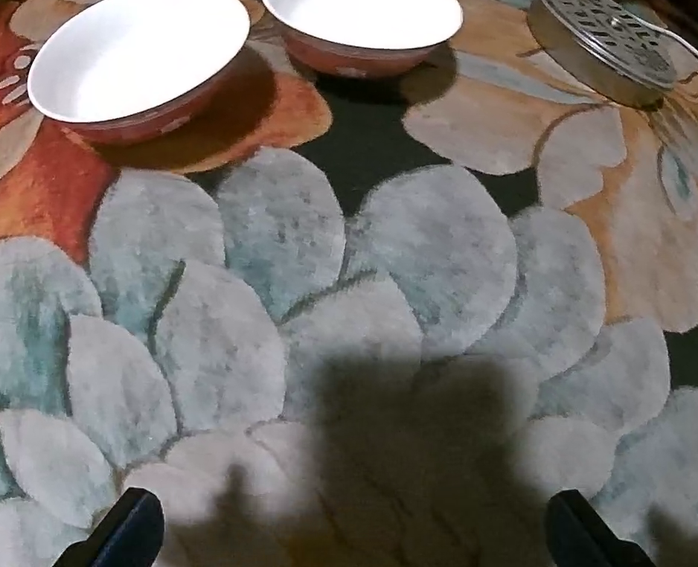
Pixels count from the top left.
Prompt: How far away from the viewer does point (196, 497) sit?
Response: approximately 15.5 cm

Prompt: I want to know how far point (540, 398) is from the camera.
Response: approximately 19.2 cm

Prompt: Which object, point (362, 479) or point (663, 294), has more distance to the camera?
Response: point (663, 294)

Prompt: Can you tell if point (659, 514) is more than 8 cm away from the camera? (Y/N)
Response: Y

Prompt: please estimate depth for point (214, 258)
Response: approximately 19.5 cm

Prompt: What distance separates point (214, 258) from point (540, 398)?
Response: approximately 16.0 cm

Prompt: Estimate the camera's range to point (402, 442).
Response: approximately 17.5 cm

